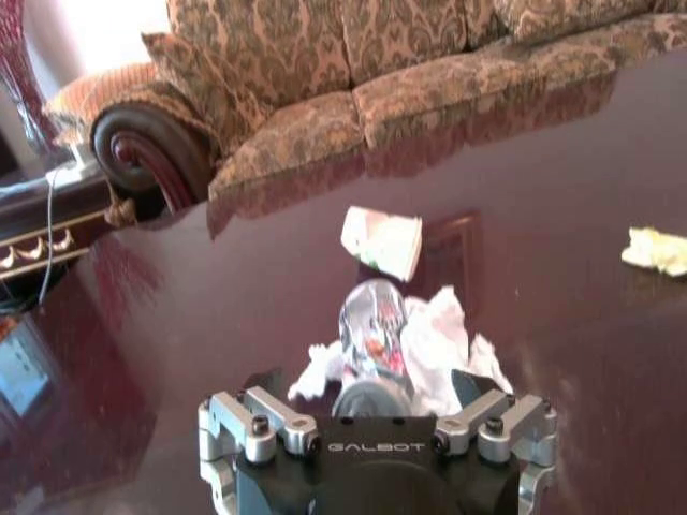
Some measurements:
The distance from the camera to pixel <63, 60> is 177.7 cm.
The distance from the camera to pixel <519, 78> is 104.1 cm.
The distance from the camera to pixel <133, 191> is 115.8 cm.
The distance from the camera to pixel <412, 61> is 151.6 cm.
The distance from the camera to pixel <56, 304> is 55.2 cm.
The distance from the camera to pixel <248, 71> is 151.4 cm.
